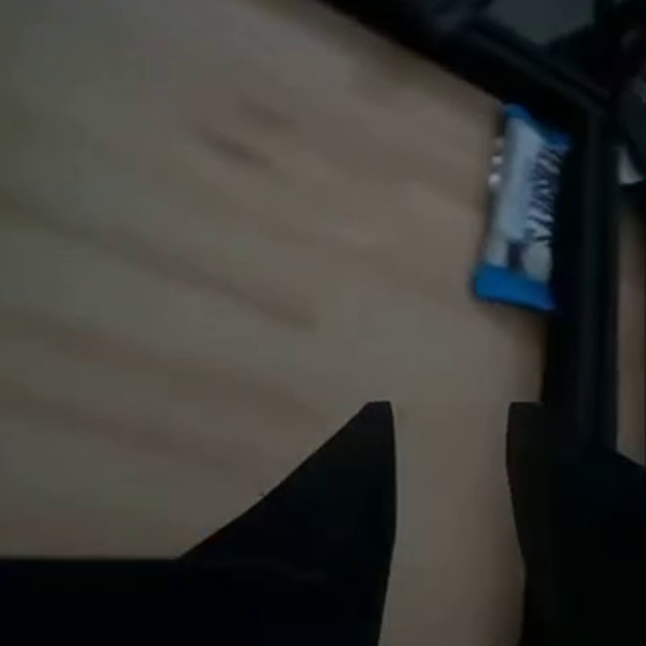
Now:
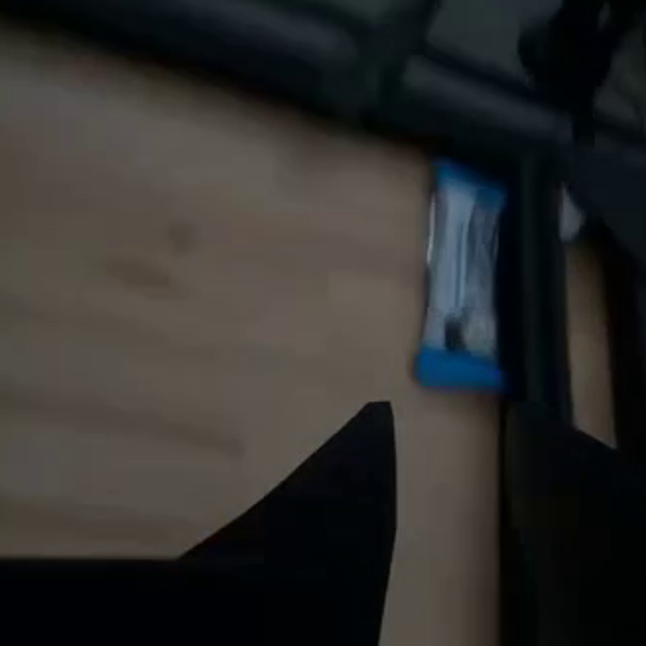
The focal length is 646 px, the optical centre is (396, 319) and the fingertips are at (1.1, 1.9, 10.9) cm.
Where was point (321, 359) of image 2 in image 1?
[387, 258]
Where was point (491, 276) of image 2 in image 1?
[551, 215]
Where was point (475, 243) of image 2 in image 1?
[539, 182]
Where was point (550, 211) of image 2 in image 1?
[610, 167]
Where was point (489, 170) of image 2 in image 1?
[555, 122]
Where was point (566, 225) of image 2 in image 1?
[624, 182]
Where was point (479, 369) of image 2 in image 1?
[534, 292]
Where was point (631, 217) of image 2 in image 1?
out of view
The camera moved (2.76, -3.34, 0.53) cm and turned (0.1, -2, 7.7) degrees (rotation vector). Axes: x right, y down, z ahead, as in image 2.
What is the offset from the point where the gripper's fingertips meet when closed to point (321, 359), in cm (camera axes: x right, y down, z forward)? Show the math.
Same point in image 1: (387, 258)
Lens distortion: small
Corrected for the turn = (387, 258) rotated by (-0.1, 2, -7.7) degrees = (401, 259)
Parallax in y = 259 - 359 = -100 px
Pixels from centre = 259 - 319 = -60 px
Depth = (focal length × move down - pixels from centre × move ahead) / parallax = (646 × (-3.34) - (-60) × 0.53) / (-100) = (-2157.64 - (-31.8)) / (-100) = -2125.84 / (-100) = 21.3 cm
Right of the camera = (x - centre x) × depth / focal length = (321 - 396) × 21.3 / 646 = -2.5 cm
Down from the camera = (y - centre y) × depth / focal length = (359 - 319) × 21.3 / 646 = 1.3 cm
Offset = (right, down, depth) - fingertips = (-2.5, 1.3, 21.3) - (1.1, 1.9, 10.9) = (-3.6, -0.6, 10.4) cm
Would the fingertips close on that exact spot? no
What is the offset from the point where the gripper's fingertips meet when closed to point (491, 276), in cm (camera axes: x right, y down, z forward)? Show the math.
Same point in image 1: (551, 215)
Lens distortion: small
Corrected for the turn = (551, 215) rotated by (-0.1, 2, -7.7) degrees = (559, 194)
Parallax in y = 194 - 276 = -82 px
Pixels from centre = 194 - 319 = -125 px
Depth = (focal length × move down - pixels from centre × move ahead) / parallax = (646 × (-3.34) - (-125) × 0.53) / (-82) = (-2157.64 - (-66.25)) / (-82) = -2091.39 / (-82) = 25.5 cm
Right of the camera = (x - centre x) × depth / focal length = (491 - 396) × 25.5 / 646 = 3.8 cm
Down from the camera = (y - centre y) × depth / focal length = (276 - 319) × 25.5 / 646 = -1.7 cm
Offset = (right, down, depth) - fingertips = (3.8, -1.7, 25.5) - (1.1, 1.9, 10.9) = (2.7, -3.6, 14.6) cm
Would the fingertips close on that exact spot? no
